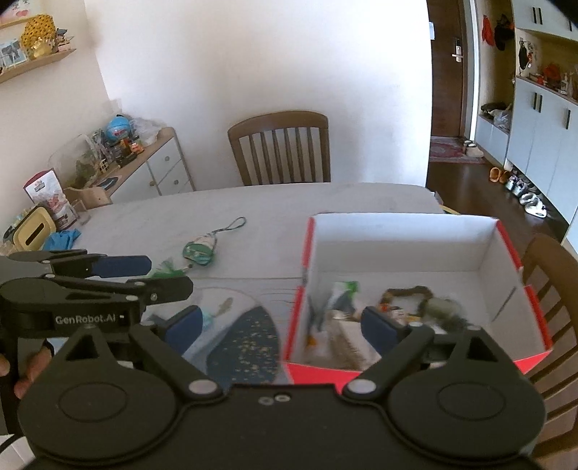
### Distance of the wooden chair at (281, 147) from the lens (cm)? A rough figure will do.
123 centimetres

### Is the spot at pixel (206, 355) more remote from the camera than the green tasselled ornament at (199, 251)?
No

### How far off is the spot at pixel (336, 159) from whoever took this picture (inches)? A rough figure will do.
51 inches

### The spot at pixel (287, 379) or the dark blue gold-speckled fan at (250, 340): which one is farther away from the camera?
The dark blue gold-speckled fan at (250, 340)

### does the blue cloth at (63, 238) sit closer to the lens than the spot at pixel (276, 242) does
No

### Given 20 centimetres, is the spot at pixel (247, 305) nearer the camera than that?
No

